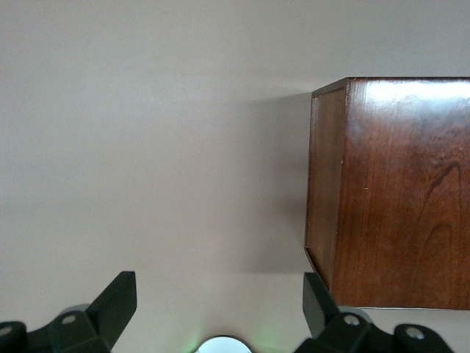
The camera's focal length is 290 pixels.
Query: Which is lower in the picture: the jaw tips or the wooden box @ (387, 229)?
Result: the jaw tips
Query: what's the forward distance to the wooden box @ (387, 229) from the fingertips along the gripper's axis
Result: 0.248 m
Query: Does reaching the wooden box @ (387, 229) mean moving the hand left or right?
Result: right
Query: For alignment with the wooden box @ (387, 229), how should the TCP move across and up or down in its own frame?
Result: 0.230 m to the right / 0.033 m down
